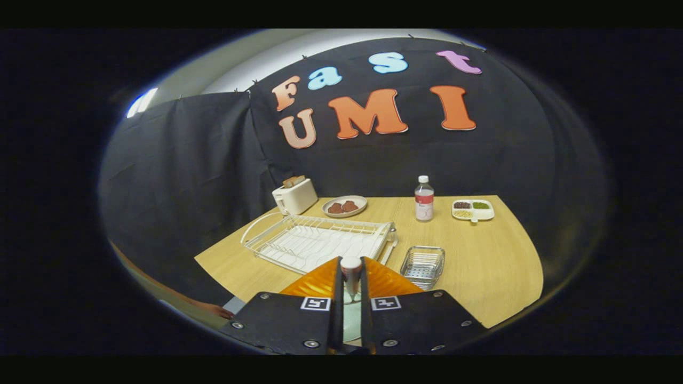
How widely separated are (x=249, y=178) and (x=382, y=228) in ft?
3.423

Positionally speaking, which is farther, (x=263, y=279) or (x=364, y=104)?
(x=364, y=104)

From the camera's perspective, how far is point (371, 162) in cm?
79.5

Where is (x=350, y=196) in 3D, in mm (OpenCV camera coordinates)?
(20, -17, 840)

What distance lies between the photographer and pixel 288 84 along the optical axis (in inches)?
30.24

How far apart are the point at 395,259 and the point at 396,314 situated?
1.311 feet

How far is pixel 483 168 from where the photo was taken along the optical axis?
1.813 ft

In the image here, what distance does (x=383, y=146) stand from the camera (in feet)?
2.422

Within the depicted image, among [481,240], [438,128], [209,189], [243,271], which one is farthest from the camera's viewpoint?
[209,189]

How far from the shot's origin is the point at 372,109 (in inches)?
26.61

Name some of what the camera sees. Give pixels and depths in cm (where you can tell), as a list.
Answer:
- empty dish rack (315, 242): 56.1 cm
- small wire basket (423, 265)
- bottle (350, 274)
- pale plate (352, 320)

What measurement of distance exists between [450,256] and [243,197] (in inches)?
49.92

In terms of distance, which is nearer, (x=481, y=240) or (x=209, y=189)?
(x=481, y=240)

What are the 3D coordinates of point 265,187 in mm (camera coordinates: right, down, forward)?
(-575, -95, 1153)

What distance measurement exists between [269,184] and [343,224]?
794mm

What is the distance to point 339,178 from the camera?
91.1cm

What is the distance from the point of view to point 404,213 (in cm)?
62.6

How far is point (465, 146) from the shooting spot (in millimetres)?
563
